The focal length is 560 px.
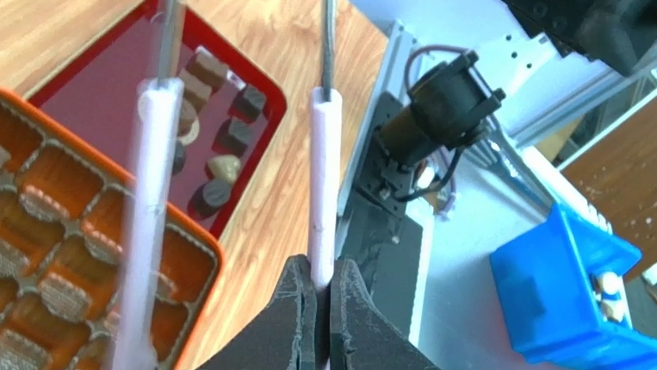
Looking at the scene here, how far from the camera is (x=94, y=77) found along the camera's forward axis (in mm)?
444

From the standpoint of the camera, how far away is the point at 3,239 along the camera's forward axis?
1.024 feet

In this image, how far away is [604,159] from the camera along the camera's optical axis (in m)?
2.42

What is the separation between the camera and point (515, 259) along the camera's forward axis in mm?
673

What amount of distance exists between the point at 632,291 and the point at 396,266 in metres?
3.21

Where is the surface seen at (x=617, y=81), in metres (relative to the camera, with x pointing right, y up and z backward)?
(0.434, 0.155, -0.841)

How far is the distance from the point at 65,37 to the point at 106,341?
26.7 centimetres

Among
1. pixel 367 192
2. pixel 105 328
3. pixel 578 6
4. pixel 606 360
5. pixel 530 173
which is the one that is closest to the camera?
pixel 578 6

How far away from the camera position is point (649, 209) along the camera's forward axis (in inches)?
96.48

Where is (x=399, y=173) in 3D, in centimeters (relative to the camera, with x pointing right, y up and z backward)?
(8.1, 1.3, -64.7)

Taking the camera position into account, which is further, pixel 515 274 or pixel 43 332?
pixel 515 274

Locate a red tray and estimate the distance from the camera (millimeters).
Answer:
(107, 83), 449 millimeters

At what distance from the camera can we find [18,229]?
31.3cm

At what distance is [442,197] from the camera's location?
70.4 cm

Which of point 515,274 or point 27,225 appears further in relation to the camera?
point 515,274

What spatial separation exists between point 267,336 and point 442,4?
0.86 meters

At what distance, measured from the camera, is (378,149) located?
2.122ft

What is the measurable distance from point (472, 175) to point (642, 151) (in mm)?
1923
